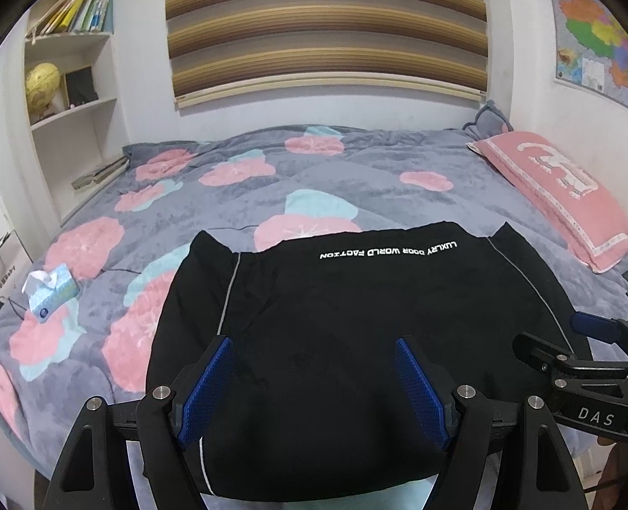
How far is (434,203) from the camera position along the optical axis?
1.855 feet

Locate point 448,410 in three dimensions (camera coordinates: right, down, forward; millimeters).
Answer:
(41, 47, 60)

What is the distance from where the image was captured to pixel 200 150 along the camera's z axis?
950 millimetres

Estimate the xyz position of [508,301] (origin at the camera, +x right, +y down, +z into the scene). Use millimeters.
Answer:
(223, 50, 233)

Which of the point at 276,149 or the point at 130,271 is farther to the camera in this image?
the point at 276,149

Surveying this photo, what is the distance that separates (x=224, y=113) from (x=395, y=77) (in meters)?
0.718

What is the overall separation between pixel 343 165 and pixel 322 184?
0.146 metres

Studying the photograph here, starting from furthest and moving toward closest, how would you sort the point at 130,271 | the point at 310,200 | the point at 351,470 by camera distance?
the point at 310,200, the point at 130,271, the point at 351,470

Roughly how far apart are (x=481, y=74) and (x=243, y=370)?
137.2 centimetres

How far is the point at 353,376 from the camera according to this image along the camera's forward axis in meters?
0.180

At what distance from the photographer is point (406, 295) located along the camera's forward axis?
23.9 centimetres

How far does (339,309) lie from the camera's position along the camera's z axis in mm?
234

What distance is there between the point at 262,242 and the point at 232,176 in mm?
343

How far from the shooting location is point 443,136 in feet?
3.002

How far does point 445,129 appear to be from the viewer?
0.962 meters

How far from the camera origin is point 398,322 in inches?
8.51

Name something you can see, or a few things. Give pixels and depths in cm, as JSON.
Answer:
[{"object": "black garment", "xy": [364, 317], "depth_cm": 22.3}]
